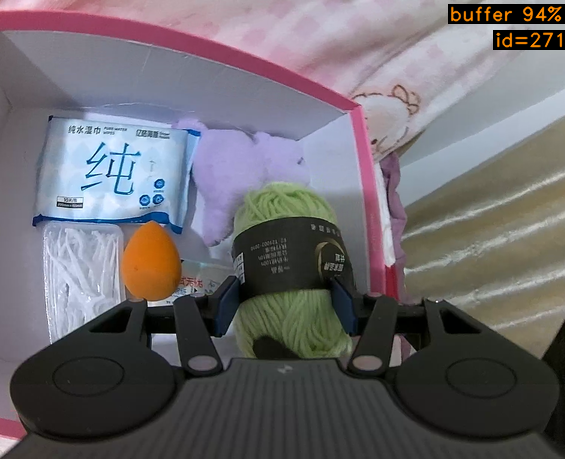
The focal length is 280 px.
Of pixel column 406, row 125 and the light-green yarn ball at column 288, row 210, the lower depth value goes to the light-green yarn ball at column 288, row 210.
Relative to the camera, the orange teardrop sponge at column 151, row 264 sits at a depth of 15.1 centimetres.
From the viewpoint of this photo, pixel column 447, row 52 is 19.3 centimetres away.
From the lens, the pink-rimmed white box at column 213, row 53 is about 13.8 centimetres away.
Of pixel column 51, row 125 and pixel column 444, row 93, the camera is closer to pixel column 51, row 125.
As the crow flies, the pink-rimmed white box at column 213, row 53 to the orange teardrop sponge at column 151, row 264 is 13.1 centimetres.
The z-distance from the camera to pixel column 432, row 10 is 14.9 centimetres.
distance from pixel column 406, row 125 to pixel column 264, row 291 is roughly 24.4 centimetres
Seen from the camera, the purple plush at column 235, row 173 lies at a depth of 21.4 centimetres.
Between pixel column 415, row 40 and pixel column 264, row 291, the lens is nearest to pixel column 264, row 291.
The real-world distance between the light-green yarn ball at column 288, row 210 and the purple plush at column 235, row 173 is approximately 8.4 centimetres.
